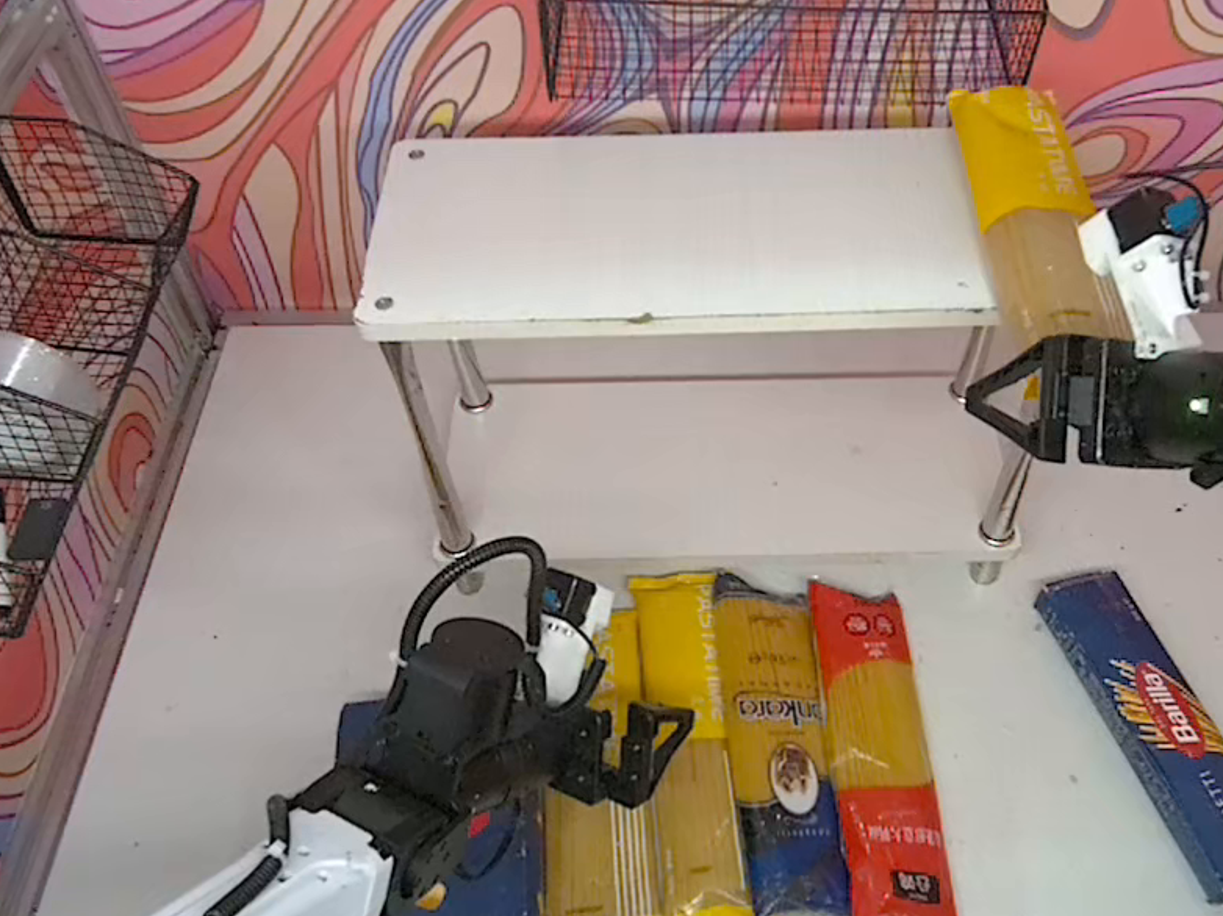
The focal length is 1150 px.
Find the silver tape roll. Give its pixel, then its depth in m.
(16, 371), 0.748 m
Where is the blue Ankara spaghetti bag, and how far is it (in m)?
(785, 715), 0.913 m
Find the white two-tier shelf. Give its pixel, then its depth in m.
(832, 233), 0.802 m
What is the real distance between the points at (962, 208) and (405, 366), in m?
0.406
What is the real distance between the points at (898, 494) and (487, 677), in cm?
44.9
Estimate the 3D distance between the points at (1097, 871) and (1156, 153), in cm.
68.6
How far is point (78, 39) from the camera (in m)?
0.990
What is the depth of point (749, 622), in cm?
96.3
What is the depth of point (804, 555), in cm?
97.0
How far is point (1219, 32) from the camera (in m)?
1.047
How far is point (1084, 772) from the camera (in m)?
0.917
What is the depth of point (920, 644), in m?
0.980
